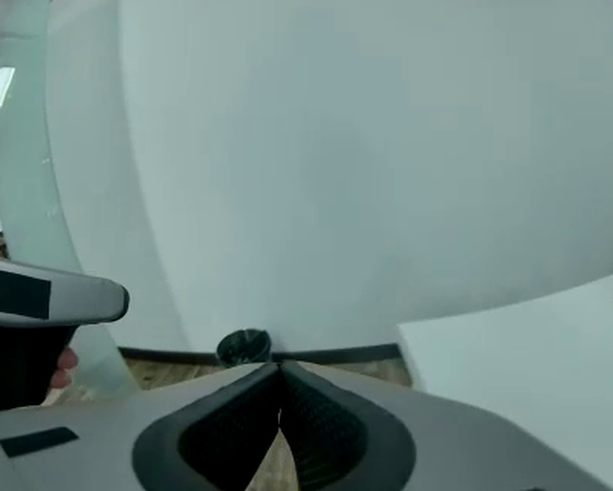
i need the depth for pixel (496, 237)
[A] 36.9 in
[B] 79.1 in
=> A
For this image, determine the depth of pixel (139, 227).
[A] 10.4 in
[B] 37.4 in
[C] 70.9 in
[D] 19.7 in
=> B
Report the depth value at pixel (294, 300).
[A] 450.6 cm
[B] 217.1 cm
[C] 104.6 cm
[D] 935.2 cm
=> C
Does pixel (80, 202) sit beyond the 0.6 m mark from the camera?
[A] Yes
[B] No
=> A
